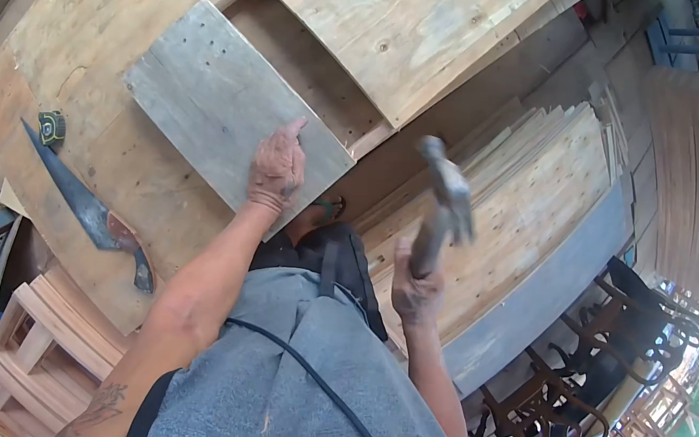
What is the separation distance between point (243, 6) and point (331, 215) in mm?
932

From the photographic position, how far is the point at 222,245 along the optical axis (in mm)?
394

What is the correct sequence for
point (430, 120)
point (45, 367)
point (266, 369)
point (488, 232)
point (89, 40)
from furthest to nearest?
point (430, 120)
point (488, 232)
point (45, 367)
point (89, 40)
point (266, 369)

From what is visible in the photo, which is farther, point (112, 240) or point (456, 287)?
point (456, 287)

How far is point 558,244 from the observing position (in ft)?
3.94

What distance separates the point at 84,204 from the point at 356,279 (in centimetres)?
58.7

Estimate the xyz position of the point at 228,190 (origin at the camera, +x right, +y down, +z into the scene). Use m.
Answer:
(-0.195, -0.046, 0.509)

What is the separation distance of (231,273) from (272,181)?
0.498 feet

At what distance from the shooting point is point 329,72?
0.57 metres

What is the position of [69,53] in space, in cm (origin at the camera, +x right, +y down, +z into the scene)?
(-56.3, -34.2, 42.5)

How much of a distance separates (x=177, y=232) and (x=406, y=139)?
1072mm

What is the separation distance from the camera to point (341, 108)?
58.8 centimetres

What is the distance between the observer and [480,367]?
126.7 centimetres

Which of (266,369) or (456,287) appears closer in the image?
(266,369)

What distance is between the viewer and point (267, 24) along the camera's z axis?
1.708ft

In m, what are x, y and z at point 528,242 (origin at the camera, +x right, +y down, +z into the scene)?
(0.700, 0.095, 1.147)

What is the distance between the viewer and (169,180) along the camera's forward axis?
0.55 meters

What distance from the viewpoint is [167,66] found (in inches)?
17.20

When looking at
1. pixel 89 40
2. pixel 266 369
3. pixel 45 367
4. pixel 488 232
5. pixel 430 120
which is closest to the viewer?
pixel 266 369

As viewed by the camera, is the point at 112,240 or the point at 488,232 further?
the point at 488,232

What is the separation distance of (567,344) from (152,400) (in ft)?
8.85

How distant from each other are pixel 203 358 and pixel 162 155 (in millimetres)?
431

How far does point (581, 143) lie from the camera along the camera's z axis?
1.07m
